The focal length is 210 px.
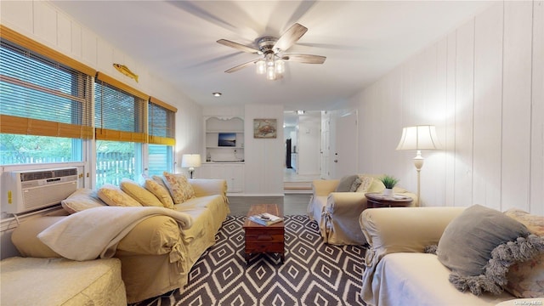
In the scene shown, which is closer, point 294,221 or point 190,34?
point 190,34

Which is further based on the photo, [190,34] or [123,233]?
[190,34]

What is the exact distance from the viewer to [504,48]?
158 cm

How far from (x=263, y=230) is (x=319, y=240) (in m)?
1.01

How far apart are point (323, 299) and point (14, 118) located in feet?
8.57

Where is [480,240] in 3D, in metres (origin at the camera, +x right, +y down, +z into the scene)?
(1.12, 0.47, 1.15)

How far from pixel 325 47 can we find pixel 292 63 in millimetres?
548

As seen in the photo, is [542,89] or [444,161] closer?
[542,89]

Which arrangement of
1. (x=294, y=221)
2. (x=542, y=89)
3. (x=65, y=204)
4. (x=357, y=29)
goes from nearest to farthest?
1. (x=542, y=89)
2. (x=65, y=204)
3. (x=357, y=29)
4. (x=294, y=221)

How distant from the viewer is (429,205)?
2350 mm

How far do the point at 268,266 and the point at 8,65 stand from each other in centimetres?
261

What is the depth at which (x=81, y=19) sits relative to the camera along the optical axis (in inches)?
74.5

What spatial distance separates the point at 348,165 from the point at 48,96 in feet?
15.6

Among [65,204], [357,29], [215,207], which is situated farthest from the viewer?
[215,207]

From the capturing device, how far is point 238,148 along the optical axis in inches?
233

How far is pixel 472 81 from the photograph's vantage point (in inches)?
72.7

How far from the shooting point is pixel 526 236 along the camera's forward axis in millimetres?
1057

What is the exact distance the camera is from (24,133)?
4.96 ft

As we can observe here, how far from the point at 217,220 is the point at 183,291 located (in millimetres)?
1145

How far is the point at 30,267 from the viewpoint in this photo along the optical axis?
125cm

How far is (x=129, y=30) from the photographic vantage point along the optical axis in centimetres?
205

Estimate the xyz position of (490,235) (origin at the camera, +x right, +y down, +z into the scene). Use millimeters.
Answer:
(1154, 432, 1129)

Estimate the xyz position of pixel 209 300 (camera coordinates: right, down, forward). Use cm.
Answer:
(-50, 119, 172)
